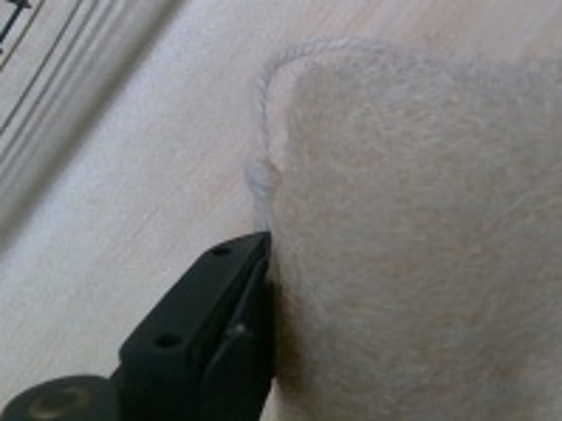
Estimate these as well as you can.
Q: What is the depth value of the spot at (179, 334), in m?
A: 0.075
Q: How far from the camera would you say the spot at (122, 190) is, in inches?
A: 7.1
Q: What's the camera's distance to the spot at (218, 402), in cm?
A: 7.6
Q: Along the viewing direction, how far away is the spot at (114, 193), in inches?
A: 7.1
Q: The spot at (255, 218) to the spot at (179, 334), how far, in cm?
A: 10.8
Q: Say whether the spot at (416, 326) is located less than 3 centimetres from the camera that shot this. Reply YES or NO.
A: NO.
